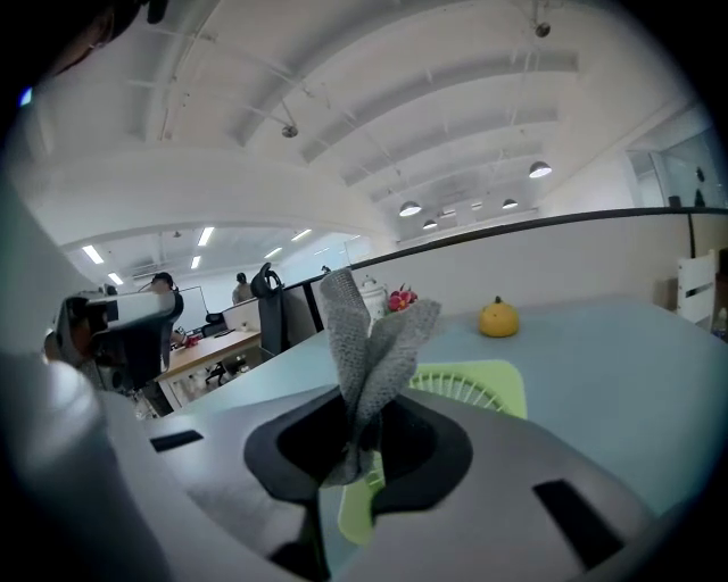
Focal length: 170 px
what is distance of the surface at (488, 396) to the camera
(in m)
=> roughly 0.100 m
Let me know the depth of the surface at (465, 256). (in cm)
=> roughly 46.5 cm
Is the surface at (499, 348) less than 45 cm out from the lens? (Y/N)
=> Y
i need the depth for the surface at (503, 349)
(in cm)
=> roughly 27.7 cm
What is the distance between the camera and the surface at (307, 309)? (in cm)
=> roughly 85.6 cm
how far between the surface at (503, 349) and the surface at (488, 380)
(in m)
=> roughly 0.257 m
